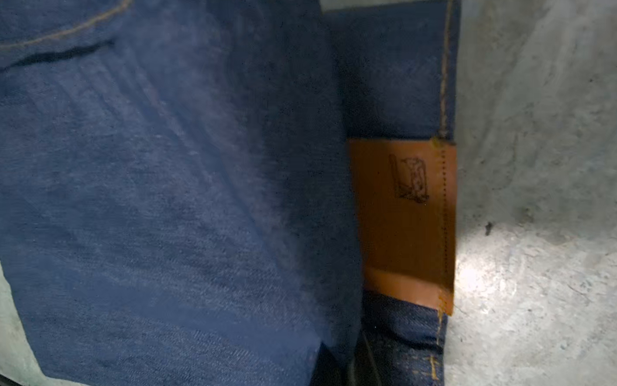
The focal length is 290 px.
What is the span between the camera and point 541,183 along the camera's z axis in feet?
0.32

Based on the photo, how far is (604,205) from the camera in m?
0.09

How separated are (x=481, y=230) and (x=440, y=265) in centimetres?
2.1

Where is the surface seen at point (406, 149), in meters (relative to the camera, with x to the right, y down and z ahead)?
(0.036, -0.015, 0.104)

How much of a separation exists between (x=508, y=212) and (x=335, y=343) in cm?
7.7

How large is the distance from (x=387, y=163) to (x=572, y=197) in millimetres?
64

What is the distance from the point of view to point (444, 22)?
90 millimetres

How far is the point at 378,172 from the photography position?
112mm

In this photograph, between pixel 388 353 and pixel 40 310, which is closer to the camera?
pixel 388 353

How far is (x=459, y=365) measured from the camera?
13.1 centimetres

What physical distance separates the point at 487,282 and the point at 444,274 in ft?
0.07

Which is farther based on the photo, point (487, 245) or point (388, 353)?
point (388, 353)

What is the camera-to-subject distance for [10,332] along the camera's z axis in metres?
0.37

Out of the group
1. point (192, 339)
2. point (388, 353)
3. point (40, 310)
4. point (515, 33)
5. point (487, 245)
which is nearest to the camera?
point (515, 33)

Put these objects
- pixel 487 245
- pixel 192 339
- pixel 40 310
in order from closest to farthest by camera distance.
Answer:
pixel 487 245, pixel 192 339, pixel 40 310

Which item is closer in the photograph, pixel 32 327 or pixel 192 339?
pixel 192 339

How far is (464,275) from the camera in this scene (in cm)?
11.9

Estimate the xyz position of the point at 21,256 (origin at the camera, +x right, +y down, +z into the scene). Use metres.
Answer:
(-0.211, 0.043, 0.240)

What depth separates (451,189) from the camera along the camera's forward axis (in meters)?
0.10

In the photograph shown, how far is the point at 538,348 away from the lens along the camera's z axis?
11.3cm

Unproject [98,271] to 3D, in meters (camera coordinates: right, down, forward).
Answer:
(-0.126, 0.044, 0.193)

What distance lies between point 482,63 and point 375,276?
87 millimetres

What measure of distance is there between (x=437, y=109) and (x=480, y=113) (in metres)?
0.02
